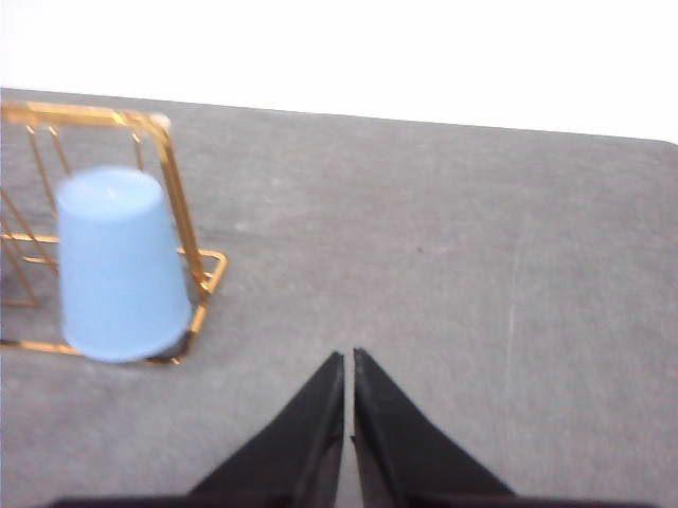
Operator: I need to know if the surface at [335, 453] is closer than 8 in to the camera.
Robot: Yes
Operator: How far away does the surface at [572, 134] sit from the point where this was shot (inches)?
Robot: 26.6 in.
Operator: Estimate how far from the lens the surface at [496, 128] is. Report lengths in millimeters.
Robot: About 686 mm.
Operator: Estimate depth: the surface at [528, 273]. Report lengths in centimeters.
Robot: 45.9 cm.
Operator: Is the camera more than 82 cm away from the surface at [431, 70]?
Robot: No
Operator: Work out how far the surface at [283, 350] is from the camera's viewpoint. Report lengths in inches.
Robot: Around 15.0 in.
